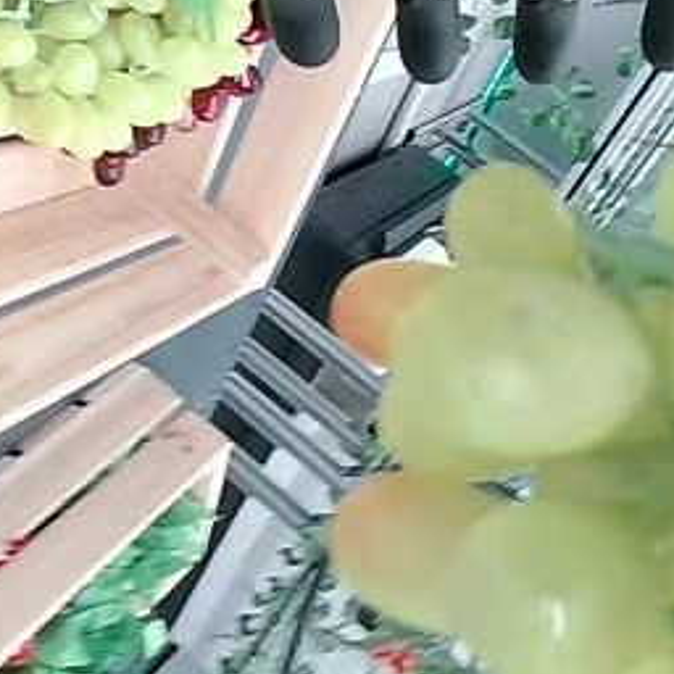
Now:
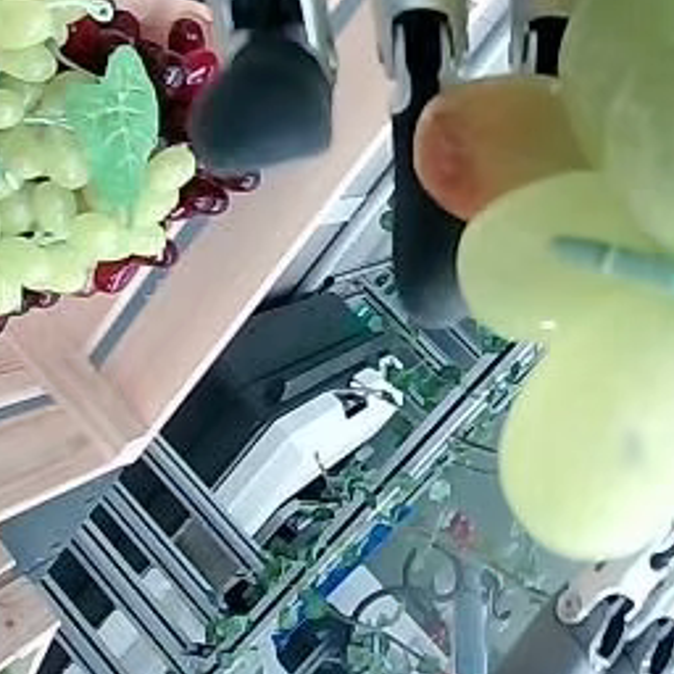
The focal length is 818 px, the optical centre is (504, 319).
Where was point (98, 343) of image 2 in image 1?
[209, 183]
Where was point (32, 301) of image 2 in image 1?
[142, 139]
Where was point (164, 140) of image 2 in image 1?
out of view
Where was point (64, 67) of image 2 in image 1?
out of view
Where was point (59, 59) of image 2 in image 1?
out of view
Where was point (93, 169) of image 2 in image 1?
out of view
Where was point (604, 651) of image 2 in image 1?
out of view
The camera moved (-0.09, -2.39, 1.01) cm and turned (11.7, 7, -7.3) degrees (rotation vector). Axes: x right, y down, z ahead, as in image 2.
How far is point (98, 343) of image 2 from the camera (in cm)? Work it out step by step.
In image 1: (209, 183)
Lens distortion: small
Corrected for the turn = (209, 183) rotated by (-11.7, -7, 7.3) degrees = (107, 304)
Disparity in y = 304 - 343 = -39 px
Pixels from centre = 304 - 319 = -15 px
Depth = (focal length × move down - pixels from centre × move ahead) / disparity = (818 × (-2.39) - (-15) × 1.01) / (-39) = (-1955.02 - (-15.15)) / (-39) = -1939.87 / (-39) = 49.7 cm
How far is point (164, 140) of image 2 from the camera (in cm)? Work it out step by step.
In image 1: out of view, so can't triangulate
Depth by eye ≈ 38.6 cm
